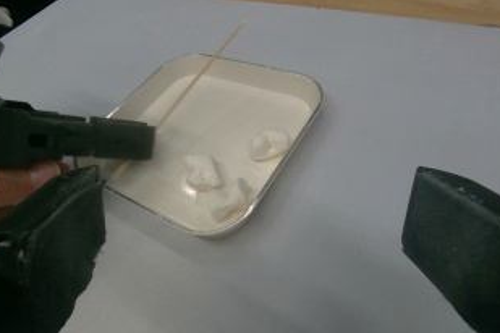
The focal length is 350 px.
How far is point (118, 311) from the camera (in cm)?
19.6
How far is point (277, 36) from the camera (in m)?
0.342
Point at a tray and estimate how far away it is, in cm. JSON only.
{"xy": [245, 99], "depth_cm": 28.7}
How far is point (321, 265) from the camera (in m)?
0.188
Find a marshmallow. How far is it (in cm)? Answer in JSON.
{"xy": [269, 144], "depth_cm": 24.0}
